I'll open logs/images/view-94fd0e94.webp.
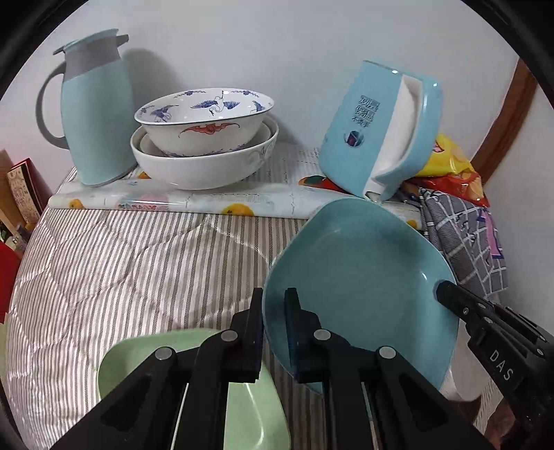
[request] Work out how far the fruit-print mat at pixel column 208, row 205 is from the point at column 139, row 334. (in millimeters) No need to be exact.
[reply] approx 159 mm
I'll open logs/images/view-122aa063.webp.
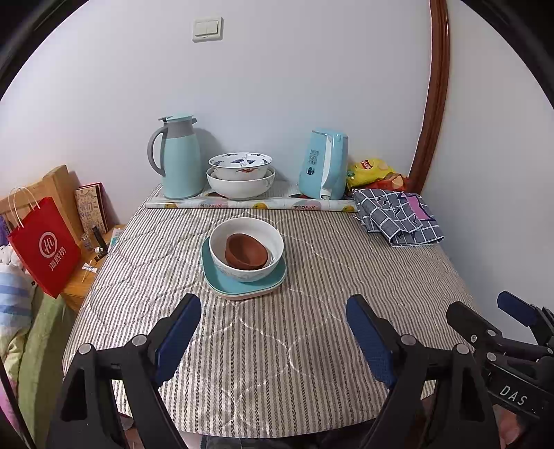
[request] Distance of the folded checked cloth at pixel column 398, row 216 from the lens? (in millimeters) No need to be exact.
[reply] Maybe 526 mm.
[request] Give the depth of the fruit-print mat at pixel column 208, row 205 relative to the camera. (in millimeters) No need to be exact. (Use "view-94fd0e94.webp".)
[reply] The camera is 234 mm from the fruit-print mat at pixel column 208, row 205.
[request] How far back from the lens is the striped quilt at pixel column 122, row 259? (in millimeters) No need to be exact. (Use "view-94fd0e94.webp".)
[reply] Somewhere near 196 mm.
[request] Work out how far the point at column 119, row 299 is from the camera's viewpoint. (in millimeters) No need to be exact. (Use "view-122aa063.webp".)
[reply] 309 mm, roughly.
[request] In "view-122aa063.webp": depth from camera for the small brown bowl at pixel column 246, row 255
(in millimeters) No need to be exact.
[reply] Its depth is about 358 mm.
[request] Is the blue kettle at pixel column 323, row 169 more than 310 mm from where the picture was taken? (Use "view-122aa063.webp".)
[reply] yes
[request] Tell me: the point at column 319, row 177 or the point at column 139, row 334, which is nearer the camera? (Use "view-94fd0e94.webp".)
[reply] The point at column 139, row 334 is closer to the camera.
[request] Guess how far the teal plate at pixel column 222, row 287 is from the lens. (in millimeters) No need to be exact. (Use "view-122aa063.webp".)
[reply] That's 348 mm.
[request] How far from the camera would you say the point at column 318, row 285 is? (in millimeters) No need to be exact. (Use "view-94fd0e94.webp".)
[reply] 138 mm.
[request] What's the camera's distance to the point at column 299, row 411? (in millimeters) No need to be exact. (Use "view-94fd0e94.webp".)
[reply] About 144 mm.
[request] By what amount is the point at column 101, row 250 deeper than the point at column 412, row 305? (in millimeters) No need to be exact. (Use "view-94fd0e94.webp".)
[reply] Something like 54 mm.
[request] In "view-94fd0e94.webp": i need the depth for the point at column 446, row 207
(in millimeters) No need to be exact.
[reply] The camera is 237 mm from the point at column 446, row 207.
